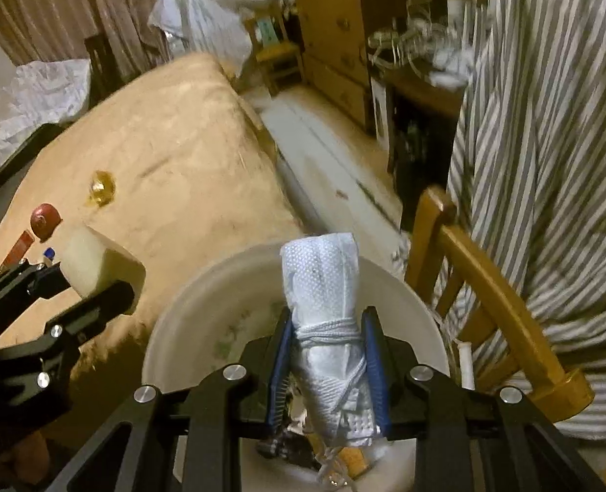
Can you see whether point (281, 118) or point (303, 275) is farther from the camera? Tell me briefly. Probably point (281, 118).
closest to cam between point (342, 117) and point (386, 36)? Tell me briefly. That's point (386, 36).
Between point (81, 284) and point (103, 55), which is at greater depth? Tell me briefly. Point (103, 55) is the farther one.
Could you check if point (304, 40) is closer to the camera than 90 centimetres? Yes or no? No.
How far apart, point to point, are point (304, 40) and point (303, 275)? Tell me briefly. 181 centimetres or so.
